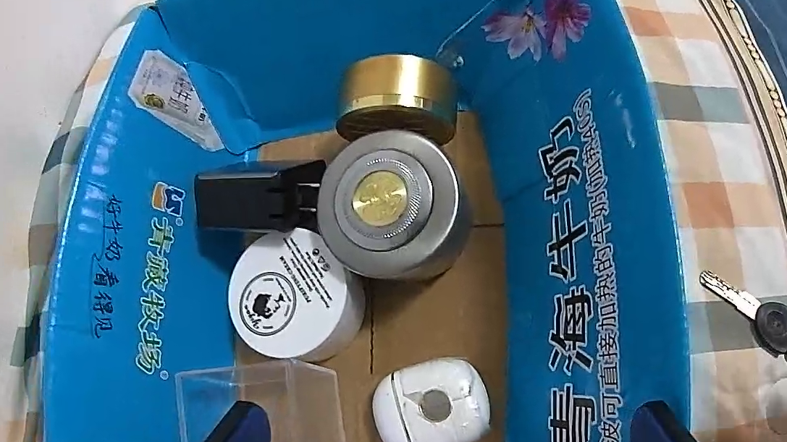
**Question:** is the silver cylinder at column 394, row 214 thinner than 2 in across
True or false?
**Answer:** false

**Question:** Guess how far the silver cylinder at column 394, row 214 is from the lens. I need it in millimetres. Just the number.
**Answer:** 179

